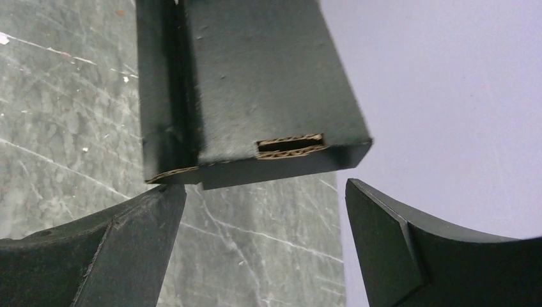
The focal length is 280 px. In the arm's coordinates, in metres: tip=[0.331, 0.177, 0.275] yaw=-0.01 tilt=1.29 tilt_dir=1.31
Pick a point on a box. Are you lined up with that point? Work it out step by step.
Box: at (253, 118)
Where the gripper would land if lowered vertically: (265, 187)
Offset right in the picture ~ -0.028 m
Offset up in the picture ~ 0.022 m
Picture right, in the arm's axes = (cos(yaw), sin(yaw)) = (cos(-0.01), sin(-0.01)) = (1.000, -0.010)
Picture up, in the arm's axes = (-sin(yaw), cos(yaw)) = (0.010, 1.000)
Move = offset right * picture right + offset up * picture up = -0.028 * (1.000, -0.010) + 0.022 * (0.010, 1.000) = (-0.028, 0.022) m
New position = tip + move = (0.331, 0.177) + (-0.028, 0.022) = (0.303, 0.199) m
Length of the move = sqrt((-0.028)**2 + 0.022**2) = 0.036 m
Lined up (within 0.02 m)? 0.036 >= 0.02, so no
